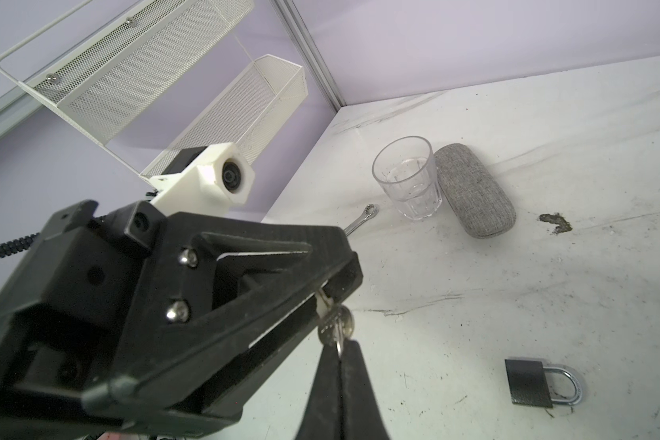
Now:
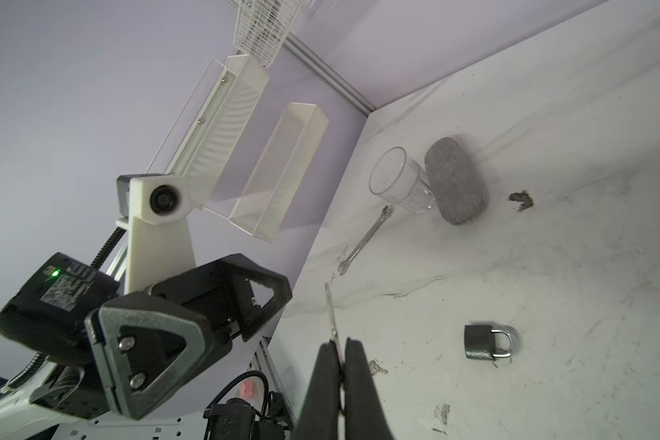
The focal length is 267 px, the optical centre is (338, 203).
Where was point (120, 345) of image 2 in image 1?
moved
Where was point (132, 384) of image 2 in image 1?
moved
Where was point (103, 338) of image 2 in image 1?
moved
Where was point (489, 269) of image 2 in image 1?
[525, 293]
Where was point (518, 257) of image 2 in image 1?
[562, 283]
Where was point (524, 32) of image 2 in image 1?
[532, 69]
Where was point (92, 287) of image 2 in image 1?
moved
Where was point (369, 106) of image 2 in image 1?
[341, 100]
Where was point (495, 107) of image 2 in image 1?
[507, 127]
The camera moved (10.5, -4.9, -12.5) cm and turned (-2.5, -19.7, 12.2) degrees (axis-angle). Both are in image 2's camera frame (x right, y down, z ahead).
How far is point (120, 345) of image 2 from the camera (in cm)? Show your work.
Match in image 1: it moved, so can't triangulate
Depth ≈ 15.2 cm
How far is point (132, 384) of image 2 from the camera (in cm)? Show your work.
Match in image 1: it moved, so can't triangulate
Depth ≈ 15.1 cm
